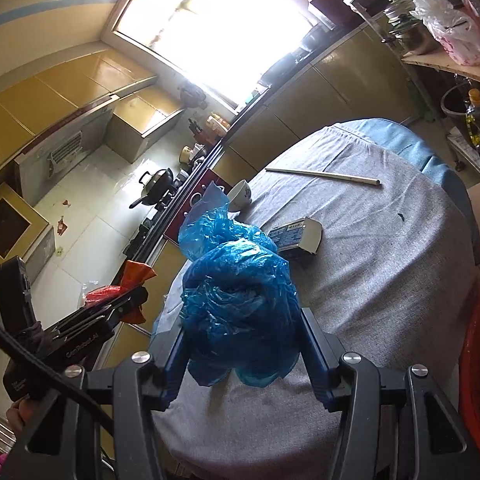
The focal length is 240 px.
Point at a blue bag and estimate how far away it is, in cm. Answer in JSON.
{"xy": [240, 309], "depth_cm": 9.6}
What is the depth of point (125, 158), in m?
1.674
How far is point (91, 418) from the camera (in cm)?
5.0
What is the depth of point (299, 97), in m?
1.257
